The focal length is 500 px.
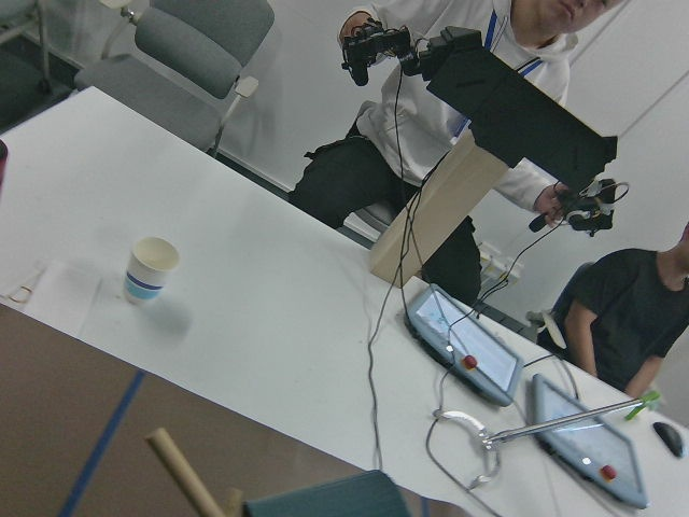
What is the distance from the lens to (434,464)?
0.883 metres

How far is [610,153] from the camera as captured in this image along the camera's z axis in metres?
1.013

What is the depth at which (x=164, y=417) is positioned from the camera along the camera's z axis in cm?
56.1

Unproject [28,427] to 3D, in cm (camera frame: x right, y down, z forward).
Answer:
(-30.6, 16.0, 48.2)

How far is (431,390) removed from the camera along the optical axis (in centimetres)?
102.5

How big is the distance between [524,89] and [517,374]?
64.6cm

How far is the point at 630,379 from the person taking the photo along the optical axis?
1.935 m

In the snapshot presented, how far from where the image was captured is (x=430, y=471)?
2.840ft

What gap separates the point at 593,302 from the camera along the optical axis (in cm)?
187.2

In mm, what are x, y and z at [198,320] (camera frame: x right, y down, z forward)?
(-239, 97, 820)

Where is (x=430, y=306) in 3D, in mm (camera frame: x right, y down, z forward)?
(203, 108, 1198)

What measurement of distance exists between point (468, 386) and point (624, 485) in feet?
1.325

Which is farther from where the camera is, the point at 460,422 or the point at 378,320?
the point at 378,320

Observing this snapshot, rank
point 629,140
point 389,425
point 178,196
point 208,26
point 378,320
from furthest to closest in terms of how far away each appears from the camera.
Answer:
point 629,140 → point 208,26 → point 378,320 → point 178,196 → point 389,425

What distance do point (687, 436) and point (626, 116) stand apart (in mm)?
1446

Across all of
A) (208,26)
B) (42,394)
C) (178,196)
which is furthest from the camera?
(208,26)

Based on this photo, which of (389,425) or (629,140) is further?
(629,140)

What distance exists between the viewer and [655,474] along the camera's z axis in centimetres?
126.1

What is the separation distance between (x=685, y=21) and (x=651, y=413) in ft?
5.300

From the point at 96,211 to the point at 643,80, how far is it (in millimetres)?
2302

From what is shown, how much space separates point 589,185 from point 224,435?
892 millimetres

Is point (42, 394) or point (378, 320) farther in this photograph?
point (378, 320)

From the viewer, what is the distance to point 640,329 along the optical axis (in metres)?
1.890
